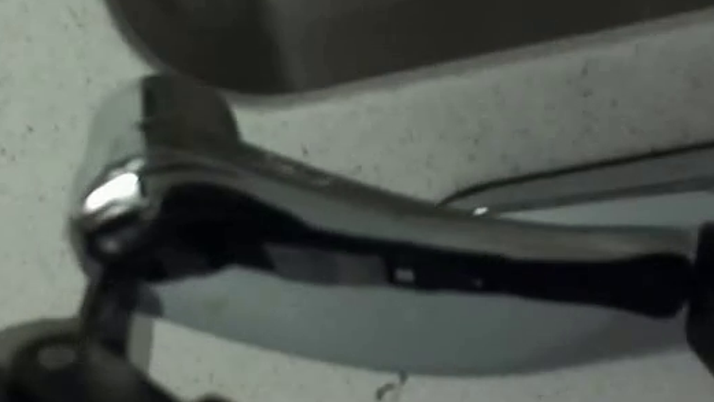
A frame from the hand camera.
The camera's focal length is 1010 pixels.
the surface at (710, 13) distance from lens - 28 cm
